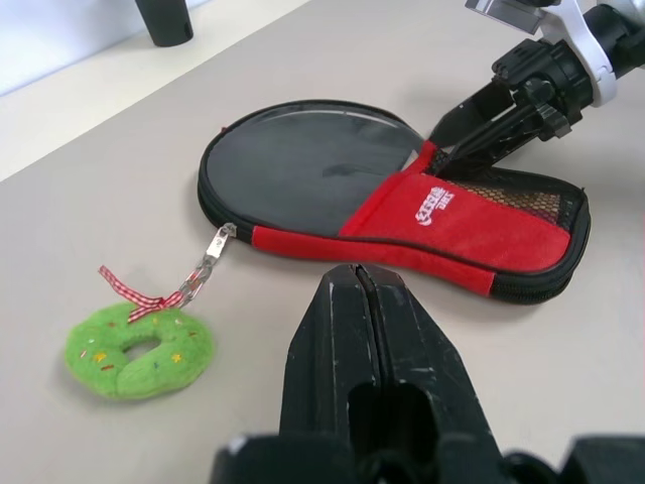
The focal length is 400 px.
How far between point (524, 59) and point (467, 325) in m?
0.169

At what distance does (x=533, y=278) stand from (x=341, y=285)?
174 millimetres

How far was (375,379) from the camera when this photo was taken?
60 millimetres

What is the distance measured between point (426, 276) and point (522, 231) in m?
0.061

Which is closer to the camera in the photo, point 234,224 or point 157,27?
point 234,224

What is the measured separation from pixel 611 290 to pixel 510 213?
0.074 meters

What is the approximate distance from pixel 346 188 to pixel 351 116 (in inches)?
3.43

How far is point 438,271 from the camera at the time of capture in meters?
0.227

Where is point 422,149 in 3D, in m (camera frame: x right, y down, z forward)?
(0.075, -0.070, 0.296)

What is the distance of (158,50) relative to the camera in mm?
525

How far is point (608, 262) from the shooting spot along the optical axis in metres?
0.244

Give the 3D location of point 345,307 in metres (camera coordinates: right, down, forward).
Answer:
(0.004, 0.011, 0.071)

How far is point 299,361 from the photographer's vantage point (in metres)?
0.067

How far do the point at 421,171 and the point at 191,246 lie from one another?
167 mm

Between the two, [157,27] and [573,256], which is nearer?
[573,256]

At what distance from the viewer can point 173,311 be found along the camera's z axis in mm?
213

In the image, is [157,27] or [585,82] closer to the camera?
[585,82]

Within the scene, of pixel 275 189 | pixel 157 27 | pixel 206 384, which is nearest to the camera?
pixel 206 384

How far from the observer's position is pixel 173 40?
529mm

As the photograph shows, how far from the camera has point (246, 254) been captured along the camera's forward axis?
25.7cm

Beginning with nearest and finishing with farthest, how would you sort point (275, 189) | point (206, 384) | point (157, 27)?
1. point (206, 384)
2. point (275, 189)
3. point (157, 27)

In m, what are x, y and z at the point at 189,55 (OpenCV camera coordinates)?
(-0.170, -0.241, 0.505)

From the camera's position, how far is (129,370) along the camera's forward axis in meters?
0.182
